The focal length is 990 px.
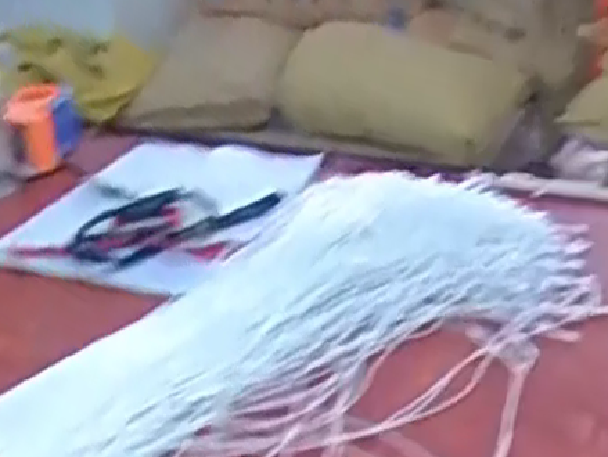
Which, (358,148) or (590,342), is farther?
(358,148)

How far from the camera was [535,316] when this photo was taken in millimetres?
698

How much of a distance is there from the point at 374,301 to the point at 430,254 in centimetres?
6.7

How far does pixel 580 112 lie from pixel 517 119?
0.227 m

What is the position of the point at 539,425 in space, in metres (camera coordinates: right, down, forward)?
(0.139, 0.117, 0.590)

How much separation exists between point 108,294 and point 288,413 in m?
0.222

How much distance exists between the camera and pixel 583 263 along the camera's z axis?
2.549 feet

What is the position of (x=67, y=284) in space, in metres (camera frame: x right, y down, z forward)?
(-0.184, 0.044, 0.767)

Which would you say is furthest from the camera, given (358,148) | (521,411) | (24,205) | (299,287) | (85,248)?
(358,148)

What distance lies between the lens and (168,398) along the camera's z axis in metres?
0.596

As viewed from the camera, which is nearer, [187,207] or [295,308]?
[295,308]

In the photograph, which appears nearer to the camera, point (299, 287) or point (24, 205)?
point (299, 287)

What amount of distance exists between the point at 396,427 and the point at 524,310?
158 mm

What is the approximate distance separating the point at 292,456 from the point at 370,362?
0.106 meters

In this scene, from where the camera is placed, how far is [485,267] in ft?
2.468

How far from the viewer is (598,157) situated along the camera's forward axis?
2.671 m

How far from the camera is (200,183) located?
3.499ft

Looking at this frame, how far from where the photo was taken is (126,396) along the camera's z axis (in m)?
0.598

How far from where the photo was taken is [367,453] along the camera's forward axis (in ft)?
1.860

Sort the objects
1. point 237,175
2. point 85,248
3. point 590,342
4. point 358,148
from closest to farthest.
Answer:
point 590,342
point 85,248
point 237,175
point 358,148

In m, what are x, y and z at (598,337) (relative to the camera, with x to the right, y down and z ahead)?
(0.198, 0.073, 0.675)

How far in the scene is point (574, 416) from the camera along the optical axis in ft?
1.966

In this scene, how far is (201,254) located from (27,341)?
163 mm
